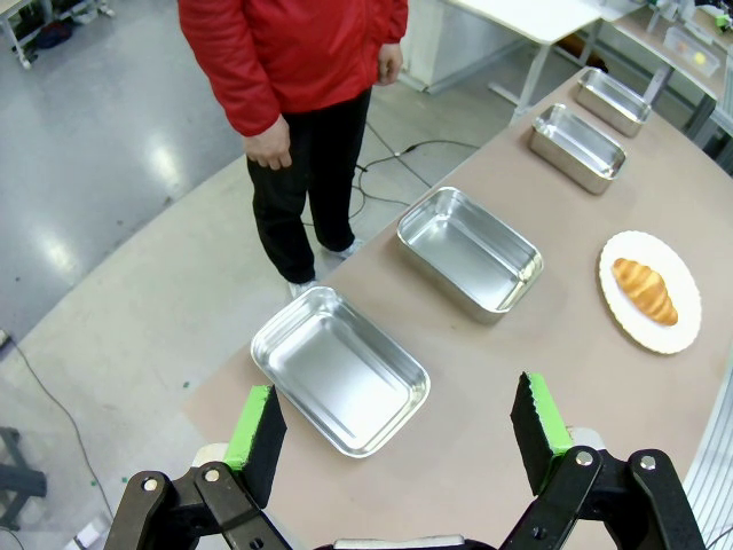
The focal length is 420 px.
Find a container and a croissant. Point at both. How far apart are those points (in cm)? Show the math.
Container: at (477, 258), depth ≈ 58.4 cm
Croissant: at (645, 287), depth ≈ 53.2 cm
Difference across the image ≈ 26.7 cm
Depth difference = 58.4 - 53.2 = 5.2 cm
Straight-line distance = sqrt(difference across the image^2 + depth difference^2) = sqrt(26.7^2 + 5.2^2) = 27.2 cm
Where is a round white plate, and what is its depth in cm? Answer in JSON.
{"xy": [639, 246], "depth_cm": 60.4}
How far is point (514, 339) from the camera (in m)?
0.528
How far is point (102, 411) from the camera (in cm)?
126.2
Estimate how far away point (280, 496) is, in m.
0.420
